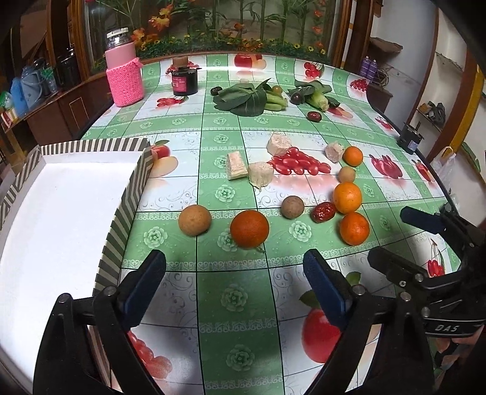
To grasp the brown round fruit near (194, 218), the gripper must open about 2.8 centimeters.
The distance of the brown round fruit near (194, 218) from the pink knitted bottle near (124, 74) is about 35.8 centimeters.
